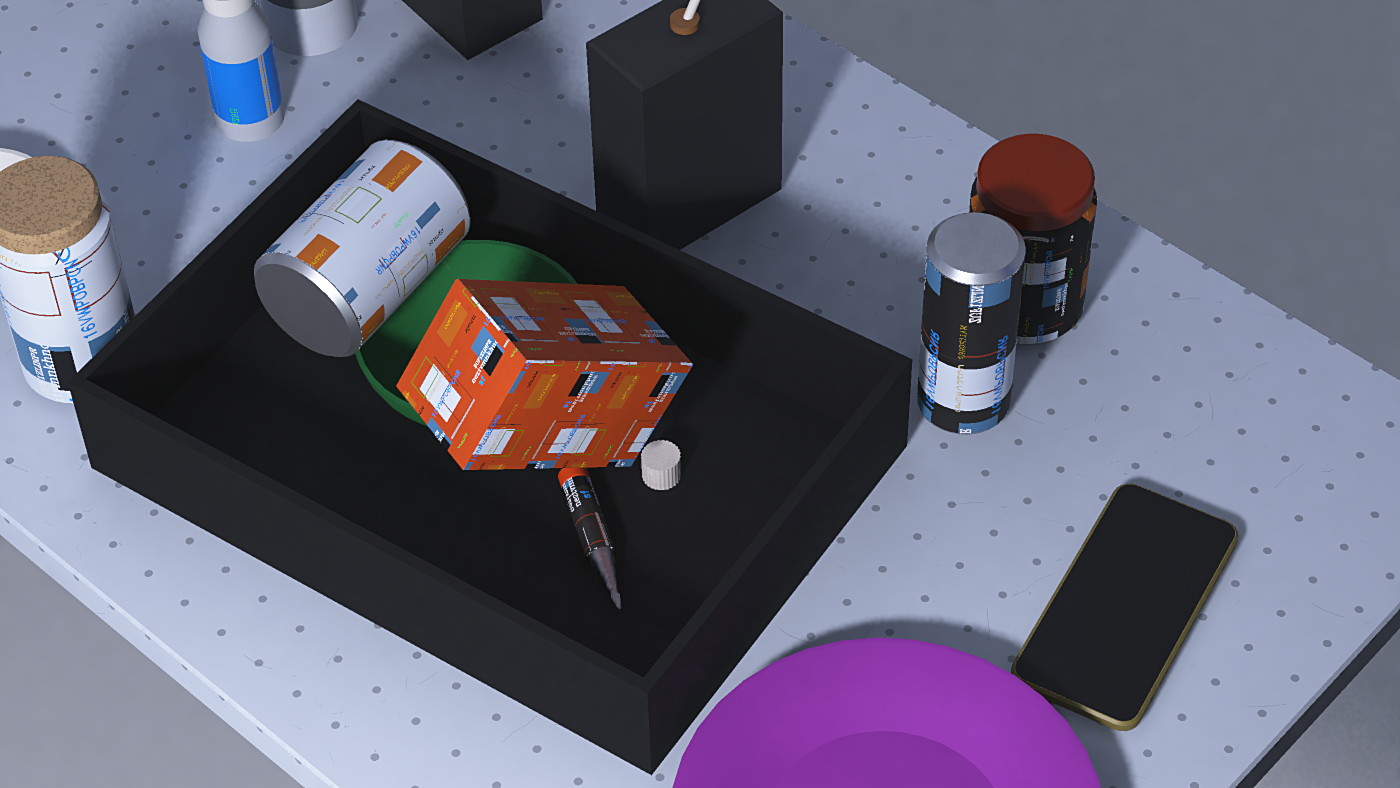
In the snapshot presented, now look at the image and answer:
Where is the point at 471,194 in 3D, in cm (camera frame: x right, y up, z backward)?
(-13.4, 11.7, -172.7)

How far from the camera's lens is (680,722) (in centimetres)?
152.6

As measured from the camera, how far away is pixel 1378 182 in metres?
3.051

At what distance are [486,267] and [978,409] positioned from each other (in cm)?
29.8

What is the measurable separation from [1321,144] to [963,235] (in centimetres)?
160.1

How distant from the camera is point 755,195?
1774 mm

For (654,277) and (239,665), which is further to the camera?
(654,277)

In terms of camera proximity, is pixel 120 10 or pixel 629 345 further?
pixel 120 10

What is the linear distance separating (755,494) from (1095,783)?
26.5 centimetres

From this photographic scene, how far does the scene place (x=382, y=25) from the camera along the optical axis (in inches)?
74.44

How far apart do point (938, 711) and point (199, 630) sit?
39.9cm

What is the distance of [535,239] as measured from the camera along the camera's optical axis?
67.73 inches

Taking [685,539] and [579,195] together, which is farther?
[579,195]

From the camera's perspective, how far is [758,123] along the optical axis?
1730 mm

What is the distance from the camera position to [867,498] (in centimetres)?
163.6

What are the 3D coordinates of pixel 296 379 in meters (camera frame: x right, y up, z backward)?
(-0.233, 0.008, -1.695)

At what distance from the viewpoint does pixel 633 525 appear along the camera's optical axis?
162.3 cm
